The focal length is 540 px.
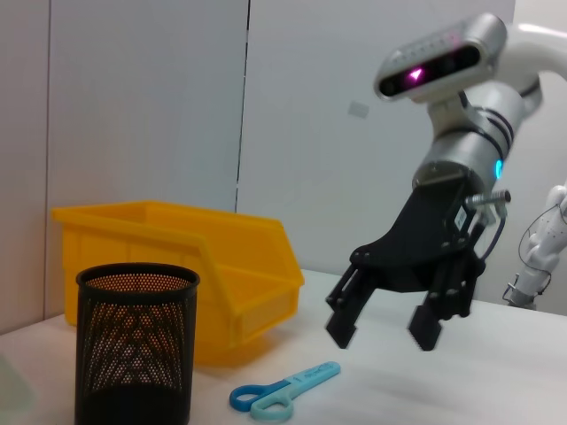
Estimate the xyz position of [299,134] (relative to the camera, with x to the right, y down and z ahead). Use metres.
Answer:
(0.037, -0.133, 0.883)

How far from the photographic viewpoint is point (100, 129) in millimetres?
618

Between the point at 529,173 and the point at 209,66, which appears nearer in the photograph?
the point at 209,66

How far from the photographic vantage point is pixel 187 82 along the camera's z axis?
0.762m

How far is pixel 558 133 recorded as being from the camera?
7.169 feet

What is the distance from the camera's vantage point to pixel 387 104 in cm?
82.5

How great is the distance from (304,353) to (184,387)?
0.184 meters

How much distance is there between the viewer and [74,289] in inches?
21.49

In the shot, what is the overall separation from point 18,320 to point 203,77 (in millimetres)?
424

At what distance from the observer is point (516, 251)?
2281mm

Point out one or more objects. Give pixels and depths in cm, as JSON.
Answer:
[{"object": "scissors", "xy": [283, 393], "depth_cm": 43.2}]

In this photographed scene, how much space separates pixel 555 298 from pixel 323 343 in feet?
5.947

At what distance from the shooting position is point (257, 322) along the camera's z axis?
490 mm

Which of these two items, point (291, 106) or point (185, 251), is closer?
point (185, 251)

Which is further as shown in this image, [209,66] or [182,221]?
[209,66]

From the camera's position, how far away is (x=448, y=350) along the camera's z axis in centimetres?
58.0

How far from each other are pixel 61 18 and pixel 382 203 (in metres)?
0.516

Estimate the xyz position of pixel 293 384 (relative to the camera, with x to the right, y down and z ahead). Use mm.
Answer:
(13, 140, 447)
